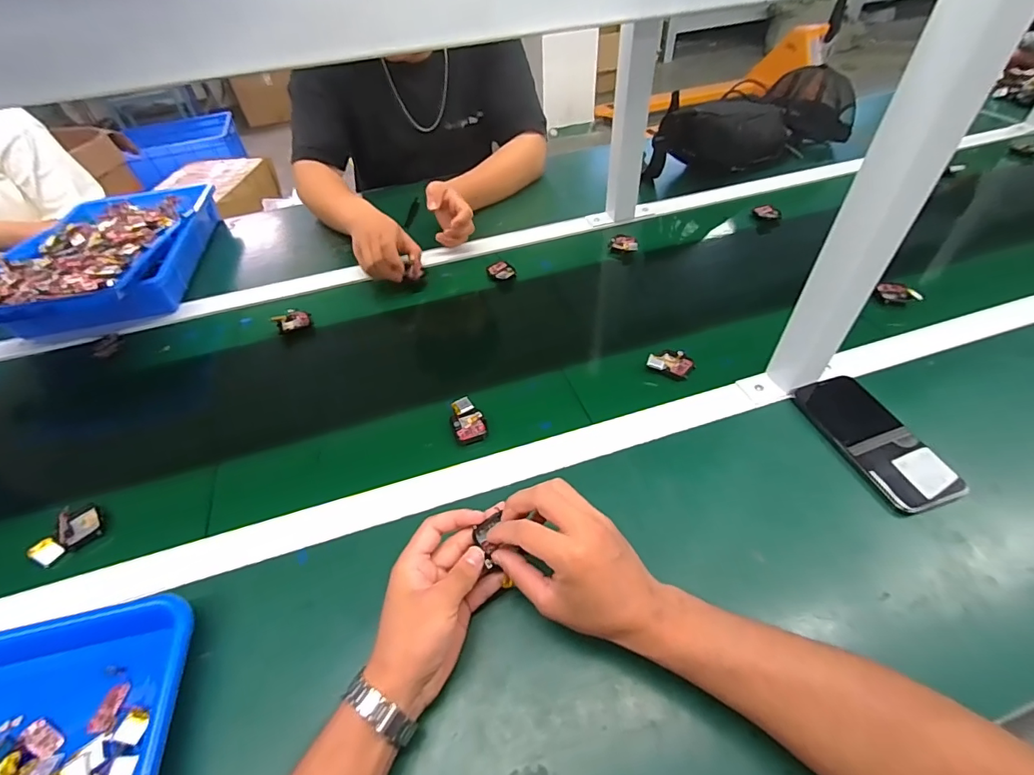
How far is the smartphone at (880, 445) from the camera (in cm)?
48.6
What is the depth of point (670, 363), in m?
0.580
